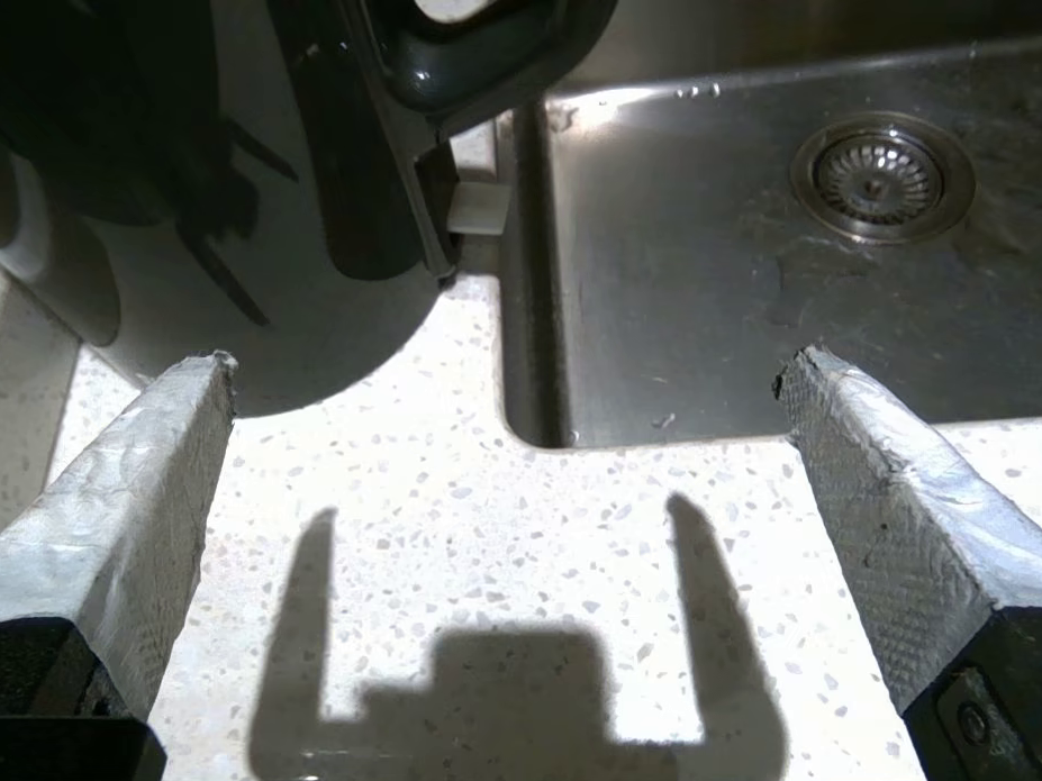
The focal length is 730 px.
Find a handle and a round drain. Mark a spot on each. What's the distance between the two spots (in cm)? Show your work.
Handle: pixel (470, 65), depth ~ 17.3 cm
Round drain: pixel (885, 181), depth ~ 51.0 cm
Difference across the image ~ 31.9 cm
Depth difference = 51.0 - 17.3 = 33.7 cm
Distance = sqrt(difference across the image**2 + depth difference**2) = sqrt(31.9**2 + 33.7**2) = 46.4 cm
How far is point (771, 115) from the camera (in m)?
0.541
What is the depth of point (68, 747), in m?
0.065
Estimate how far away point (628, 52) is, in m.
0.529
